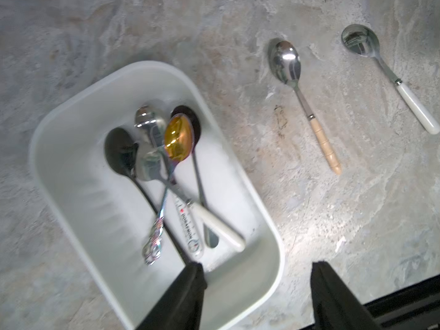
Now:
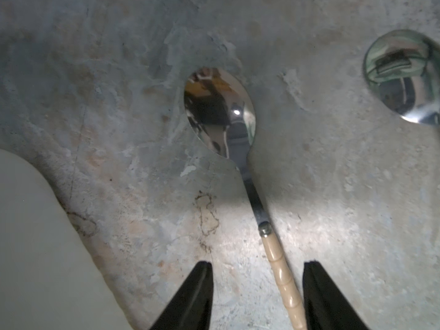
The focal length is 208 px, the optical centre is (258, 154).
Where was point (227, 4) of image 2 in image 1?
[281, 19]
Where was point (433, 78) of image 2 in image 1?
[370, 42]
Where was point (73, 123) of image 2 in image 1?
[209, 78]
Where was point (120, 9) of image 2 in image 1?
[233, 23]
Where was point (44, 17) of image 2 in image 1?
[196, 29]
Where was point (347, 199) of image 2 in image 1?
[345, 99]
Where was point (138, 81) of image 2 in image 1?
[242, 55]
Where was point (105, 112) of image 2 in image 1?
[226, 71]
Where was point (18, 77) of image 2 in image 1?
[180, 57]
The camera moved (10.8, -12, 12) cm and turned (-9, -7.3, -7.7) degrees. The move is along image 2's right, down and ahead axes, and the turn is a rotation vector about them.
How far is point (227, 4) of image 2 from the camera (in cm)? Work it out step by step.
Match in image 1: (281, 19)
Lens distortion: small, but non-square pixels can throw off triangulation
Estimated depth: about 12.2 cm
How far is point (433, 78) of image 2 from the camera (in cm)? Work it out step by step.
Match in image 1: (370, 42)
Lens distortion: small, but non-square pixels can throw off triangulation
Estimated depth: about 11.8 cm
